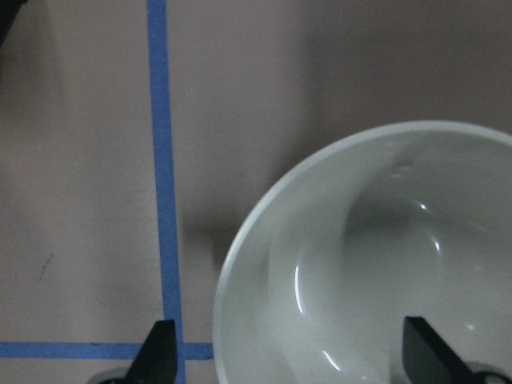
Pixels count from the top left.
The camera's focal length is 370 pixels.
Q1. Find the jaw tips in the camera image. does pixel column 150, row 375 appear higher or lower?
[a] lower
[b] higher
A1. a

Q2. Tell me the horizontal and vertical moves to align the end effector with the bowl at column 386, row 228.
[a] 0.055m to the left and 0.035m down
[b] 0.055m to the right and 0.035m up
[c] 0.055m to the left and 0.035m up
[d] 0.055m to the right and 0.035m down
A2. b

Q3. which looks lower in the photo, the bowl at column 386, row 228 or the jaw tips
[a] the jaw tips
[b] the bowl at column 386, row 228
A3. a

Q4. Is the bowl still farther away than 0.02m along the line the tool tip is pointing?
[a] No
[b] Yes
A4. b

